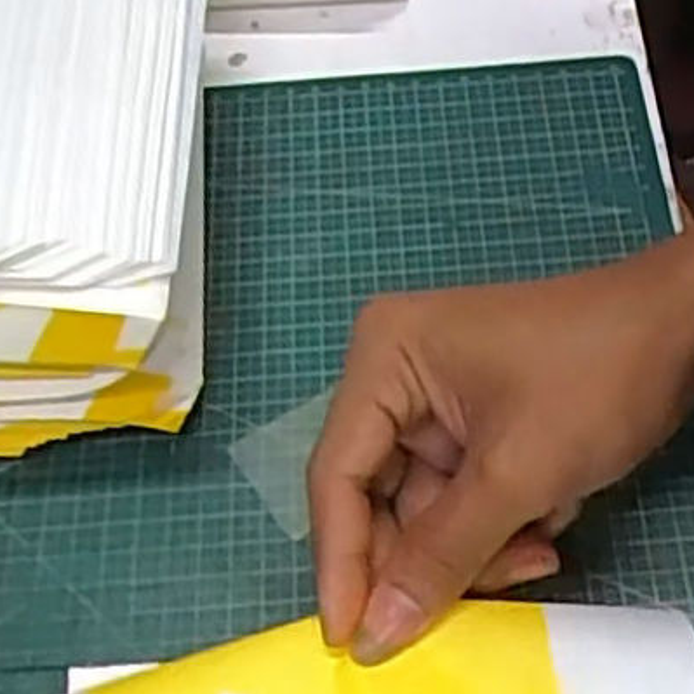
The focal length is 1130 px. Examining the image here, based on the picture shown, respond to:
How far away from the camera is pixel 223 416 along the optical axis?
1.261 ft

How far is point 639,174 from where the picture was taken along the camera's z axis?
0.424 m

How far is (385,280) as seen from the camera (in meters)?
0.410

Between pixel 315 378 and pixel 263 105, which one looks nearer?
pixel 315 378

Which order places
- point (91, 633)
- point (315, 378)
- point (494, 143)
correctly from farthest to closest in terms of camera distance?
point (494, 143) → point (315, 378) → point (91, 633)

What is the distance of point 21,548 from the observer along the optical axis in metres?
0.368

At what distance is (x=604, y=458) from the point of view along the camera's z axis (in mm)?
281

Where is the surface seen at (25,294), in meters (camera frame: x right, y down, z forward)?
(-0.087, -0.014, 0.317)

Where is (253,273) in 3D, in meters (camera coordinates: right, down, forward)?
(-0.034, -0.026, 0.416)

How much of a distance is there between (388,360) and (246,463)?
3.66 inches

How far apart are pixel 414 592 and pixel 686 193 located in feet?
3.614

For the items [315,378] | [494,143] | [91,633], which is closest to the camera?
[91,633]

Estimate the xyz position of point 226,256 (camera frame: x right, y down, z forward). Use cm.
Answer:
(-4.3, -3.3, 41.9)

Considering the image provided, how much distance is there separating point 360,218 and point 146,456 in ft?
0.392

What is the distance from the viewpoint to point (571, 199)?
419 mm

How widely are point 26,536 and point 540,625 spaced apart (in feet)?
0.559

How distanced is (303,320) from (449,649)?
0.144 m

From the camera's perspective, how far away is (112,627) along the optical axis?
350 mm

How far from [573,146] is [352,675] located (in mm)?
229

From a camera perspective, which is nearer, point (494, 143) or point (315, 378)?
point (315, 378)

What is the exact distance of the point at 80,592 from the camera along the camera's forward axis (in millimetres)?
357

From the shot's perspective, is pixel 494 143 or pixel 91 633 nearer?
pixel 91 633

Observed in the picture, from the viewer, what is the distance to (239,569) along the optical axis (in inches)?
13.99
